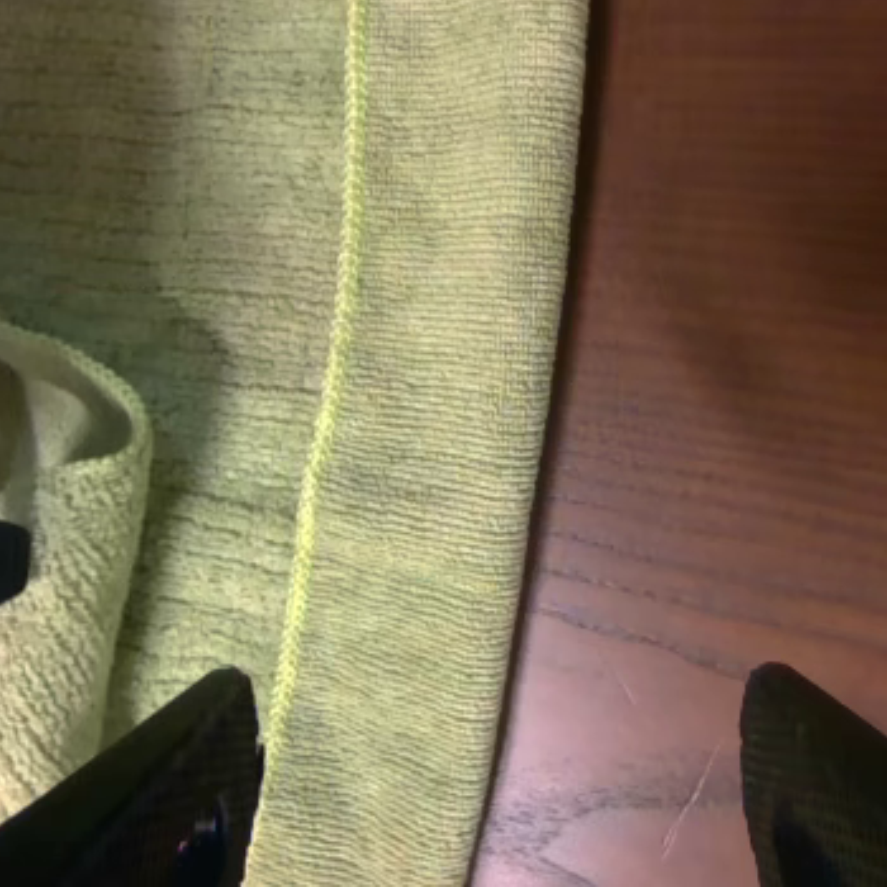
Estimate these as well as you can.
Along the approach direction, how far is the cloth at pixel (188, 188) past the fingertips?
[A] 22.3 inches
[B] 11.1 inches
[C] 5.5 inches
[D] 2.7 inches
[C] 5.5 inches
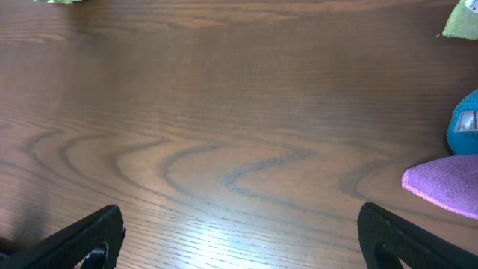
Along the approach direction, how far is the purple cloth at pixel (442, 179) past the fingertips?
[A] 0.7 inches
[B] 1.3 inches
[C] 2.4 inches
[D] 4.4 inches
[D] 4.4 inches
